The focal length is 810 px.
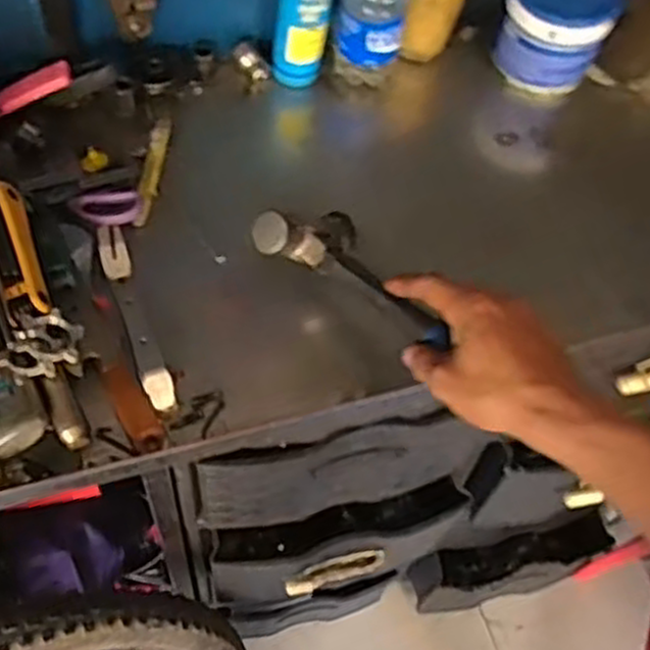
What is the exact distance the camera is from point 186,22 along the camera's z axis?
815 millimetres

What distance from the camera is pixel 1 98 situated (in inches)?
29.60

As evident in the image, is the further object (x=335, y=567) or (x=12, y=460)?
(x=335, y=567)

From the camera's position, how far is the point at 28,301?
62.3 centimetres

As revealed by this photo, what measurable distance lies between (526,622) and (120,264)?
1.03 meters

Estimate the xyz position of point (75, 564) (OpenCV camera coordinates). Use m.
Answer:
(-0.368, 0.353, 1.136)

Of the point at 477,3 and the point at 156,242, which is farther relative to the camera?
the point at 477,3

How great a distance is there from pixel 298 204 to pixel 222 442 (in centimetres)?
35.7

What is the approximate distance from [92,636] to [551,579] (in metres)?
0.79

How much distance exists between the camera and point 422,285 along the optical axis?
569 mm

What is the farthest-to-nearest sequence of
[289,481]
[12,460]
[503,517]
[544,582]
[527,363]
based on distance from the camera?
[544,582] > [503,517] > [289,481] > [12,460] > [527,363]

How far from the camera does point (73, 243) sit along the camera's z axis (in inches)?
27.79

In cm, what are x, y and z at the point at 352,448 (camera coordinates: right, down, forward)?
(2.4, 11.1, 72.5)

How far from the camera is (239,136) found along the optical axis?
83.4 centimetres

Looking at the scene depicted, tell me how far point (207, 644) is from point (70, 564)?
31.2cm

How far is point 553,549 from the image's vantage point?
1367mm

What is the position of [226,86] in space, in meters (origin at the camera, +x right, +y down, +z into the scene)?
(-0.103, -0.242, 0.839)

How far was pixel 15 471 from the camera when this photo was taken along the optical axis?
59.8 cm

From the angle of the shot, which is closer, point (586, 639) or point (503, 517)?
point (503, 517)

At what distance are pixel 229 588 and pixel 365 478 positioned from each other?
0.729ft

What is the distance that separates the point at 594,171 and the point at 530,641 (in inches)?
32.67

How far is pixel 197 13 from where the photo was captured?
809 mm

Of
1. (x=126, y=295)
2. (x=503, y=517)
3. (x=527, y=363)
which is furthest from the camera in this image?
(x=503, y=517)
